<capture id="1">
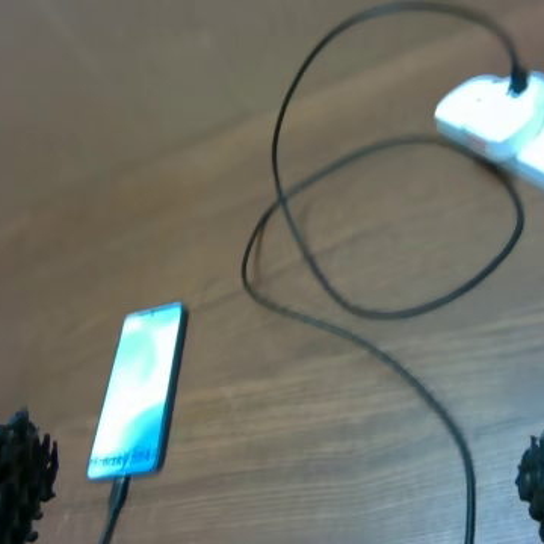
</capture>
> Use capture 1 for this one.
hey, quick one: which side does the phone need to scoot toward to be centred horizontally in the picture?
right
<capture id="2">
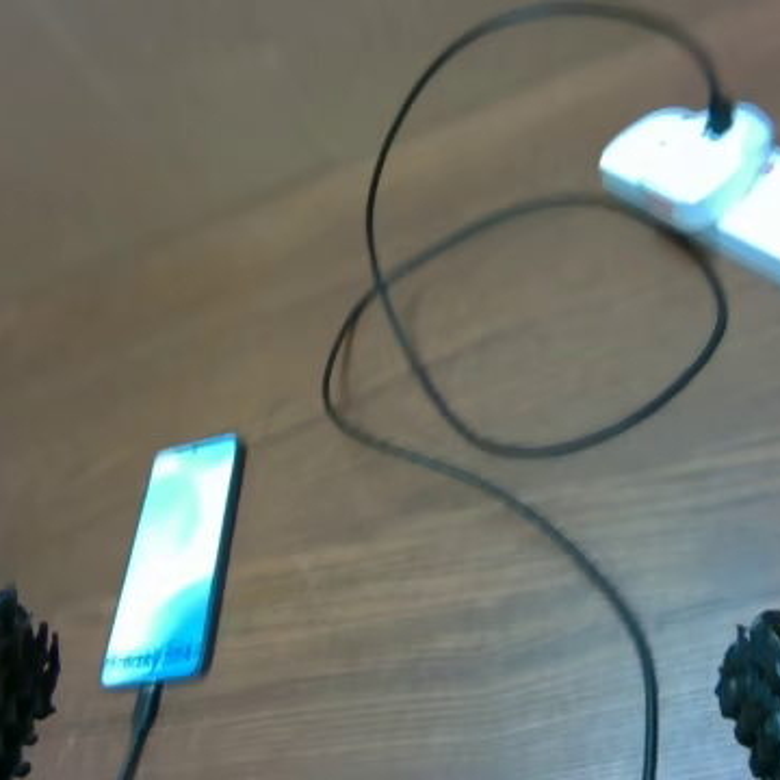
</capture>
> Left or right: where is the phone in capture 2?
left
